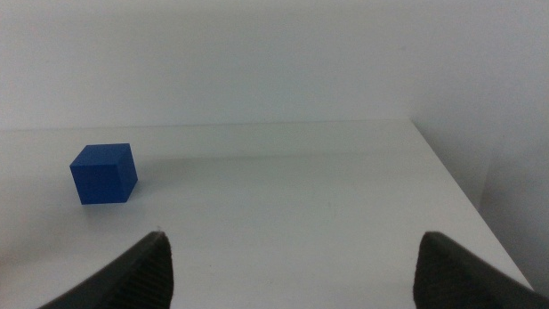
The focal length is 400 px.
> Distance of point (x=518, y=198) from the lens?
60.4 centimeters.
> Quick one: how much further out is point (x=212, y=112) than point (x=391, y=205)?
19.7 centimeters.
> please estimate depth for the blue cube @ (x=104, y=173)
43.4 centimeters.
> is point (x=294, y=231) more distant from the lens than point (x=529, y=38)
No.
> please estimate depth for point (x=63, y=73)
60.3 centimeters.
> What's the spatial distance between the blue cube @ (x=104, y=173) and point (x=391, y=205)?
31.3 centimeters.
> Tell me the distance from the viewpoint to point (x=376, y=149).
56.0 centimeters.
